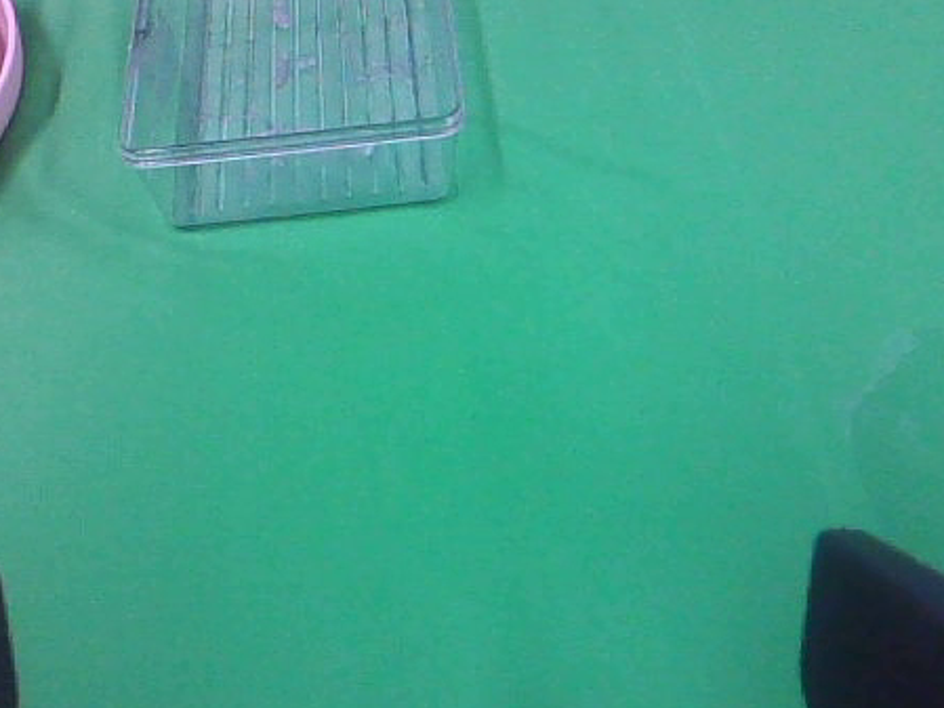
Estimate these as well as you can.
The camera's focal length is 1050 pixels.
Query: Estimate the sideways and vertical offset of the tray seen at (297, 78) from the gripper's line of sight.
[A] 3.5 centimeters to the left, 1.6 centimeters up [B] 3.5 centimeters to the right, 1.6 centimeters up
Result: A
Query: how much further does the gripper need to advance to be level with the tray
[A] 85.6 centimeters [B] 38.9 centimeters [C] 188.3 centimeters
Result: B
